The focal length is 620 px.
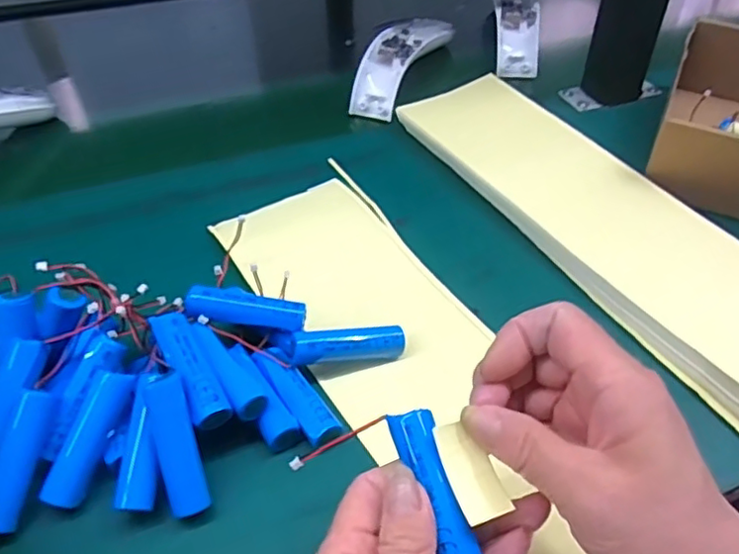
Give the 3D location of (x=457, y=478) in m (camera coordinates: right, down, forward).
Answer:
(0.035, 0.079, 0.240)

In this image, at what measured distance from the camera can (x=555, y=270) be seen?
42.6 cm

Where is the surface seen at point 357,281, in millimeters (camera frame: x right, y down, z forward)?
(-8, 3, 431)

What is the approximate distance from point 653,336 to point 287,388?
0.738 feet

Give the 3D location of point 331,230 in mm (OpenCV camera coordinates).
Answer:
(-27, -35, 459)

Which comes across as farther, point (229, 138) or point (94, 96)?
point (94, 96)

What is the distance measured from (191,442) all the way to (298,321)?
0.088 m

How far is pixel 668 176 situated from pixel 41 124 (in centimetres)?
55.1

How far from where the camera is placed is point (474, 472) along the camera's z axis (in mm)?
242

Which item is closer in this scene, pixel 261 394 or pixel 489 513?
pixel 489 513

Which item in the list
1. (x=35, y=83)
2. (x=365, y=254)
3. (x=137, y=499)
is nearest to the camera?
(x=137, y=499)

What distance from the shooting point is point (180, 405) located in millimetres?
313

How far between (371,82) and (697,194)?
307mm

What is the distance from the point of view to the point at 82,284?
0.346 metres

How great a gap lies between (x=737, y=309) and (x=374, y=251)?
0.882 feet

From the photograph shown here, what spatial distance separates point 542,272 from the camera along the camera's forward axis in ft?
1.392

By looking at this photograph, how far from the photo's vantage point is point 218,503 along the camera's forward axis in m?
0.322

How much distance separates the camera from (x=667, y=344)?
36.7 centimetres

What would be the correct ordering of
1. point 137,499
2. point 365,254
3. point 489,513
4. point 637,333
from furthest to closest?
point 365,254
point 637,333
point 137,499
point 489,513

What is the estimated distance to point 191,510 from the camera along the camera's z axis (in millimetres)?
307

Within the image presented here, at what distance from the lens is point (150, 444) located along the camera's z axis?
1.014 feet

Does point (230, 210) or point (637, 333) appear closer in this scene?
point (637, 333)

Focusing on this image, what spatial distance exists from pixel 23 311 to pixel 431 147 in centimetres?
31.7
